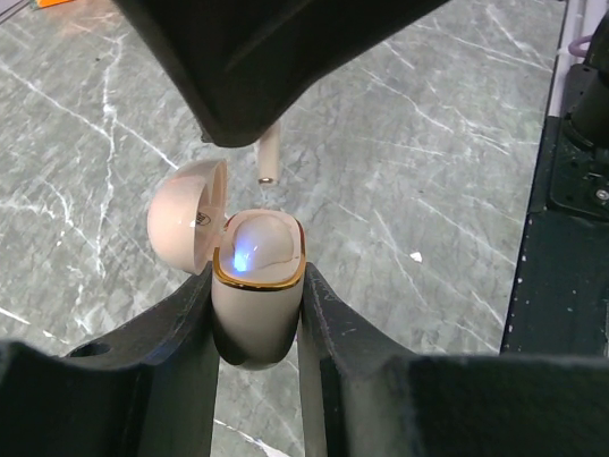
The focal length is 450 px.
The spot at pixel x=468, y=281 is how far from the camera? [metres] From the viewpoint of this photo, the spot at pixel x=468, y=281 is 0.345 metres away.
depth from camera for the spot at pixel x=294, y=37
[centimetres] The spot at pixel x=294, y=37 lies at roughly 8.7 centimetres from the camera.
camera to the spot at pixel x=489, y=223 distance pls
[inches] In this image, the depth of the spot at pixel x=489, y=223 is roughly 14.7 inches.
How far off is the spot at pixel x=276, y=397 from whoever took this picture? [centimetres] From where the picture was taken, the spot at pixel x=276, y=397 is about 30.1 centimetres away.
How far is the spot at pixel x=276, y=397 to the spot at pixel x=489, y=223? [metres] Measured in 3D, the distance from the spot at pixel x=276, y=397 to the spot at pixel x=489, y=223 is 0.221 metres.
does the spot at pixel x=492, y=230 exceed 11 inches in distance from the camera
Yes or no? Yes
